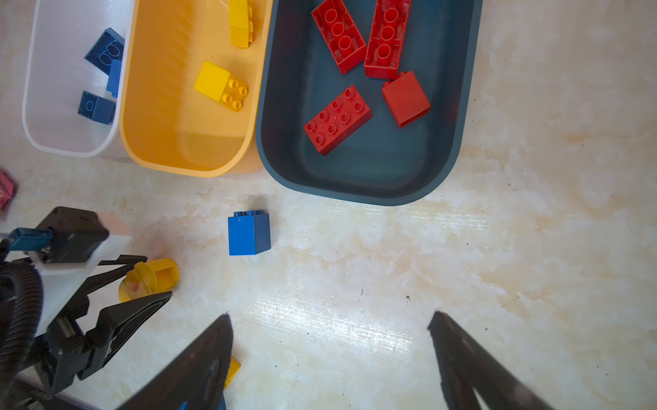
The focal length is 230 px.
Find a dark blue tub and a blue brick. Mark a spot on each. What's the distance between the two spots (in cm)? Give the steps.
Dark blue tub: at (388, 165), depth ≈ 23.2 cm
Blue brick: at (249, 240), depth ≈ 23.7 cm
Difference across the image ≈ 15.9 cm
Depth difference = 23.7 − 23.2 = 0.5 cm
Distance = √(difference across the image² + depth difference²) = √(15.9² + 0.5²) = 15.9 cm
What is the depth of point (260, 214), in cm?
25.6
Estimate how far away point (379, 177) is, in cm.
23.4
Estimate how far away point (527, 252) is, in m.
0.204
